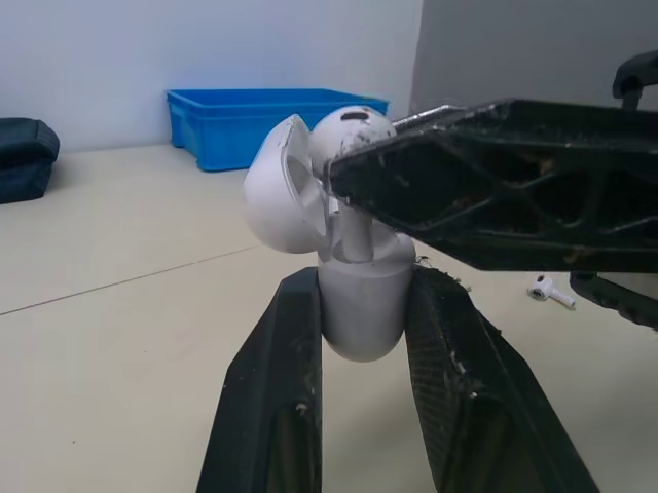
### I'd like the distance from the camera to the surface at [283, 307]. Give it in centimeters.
7.3 centimeters

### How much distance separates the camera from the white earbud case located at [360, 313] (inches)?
3.2 inches

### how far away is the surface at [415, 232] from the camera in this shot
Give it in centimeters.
6.4 centimeters

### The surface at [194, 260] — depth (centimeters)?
30.5 centimeters

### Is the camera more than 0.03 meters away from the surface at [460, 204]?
yep

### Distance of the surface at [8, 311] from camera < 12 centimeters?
nope

